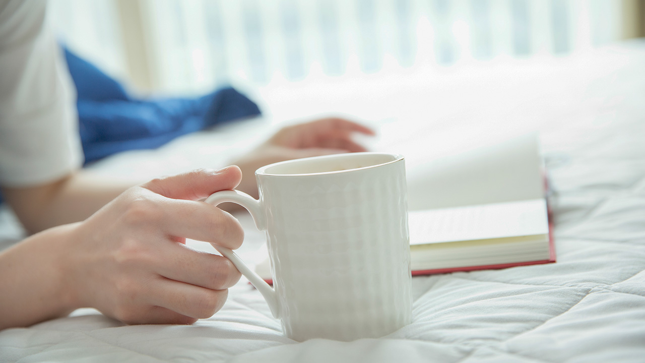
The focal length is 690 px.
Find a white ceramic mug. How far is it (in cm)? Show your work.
Location: (333, 243)
Edge pixels: (308, 158), (357, 338)
Size in pixels = sqrt((357 - 308)^2 + (338 - 158)^2) = 187 px
Actual size: about 9.8 cm
Depth = focal length * actual size / size in pixels = 690 * 9.8 / 187 = 36.2 cm
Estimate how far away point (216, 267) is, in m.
0.375
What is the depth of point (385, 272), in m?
0.364
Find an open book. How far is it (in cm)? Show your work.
Location: (477, 209)
Edge pixels: (266, 279), (544, 188)
Size in pixels = sqrt((544 - 266)^2 + (279 - 188)^2) = 293 px
Actual size: about 22.0 cm
Depth = focal length * actual size / size in pixels = 690 * 22.0 / 293 = 51.8 cm
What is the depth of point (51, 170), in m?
0.676
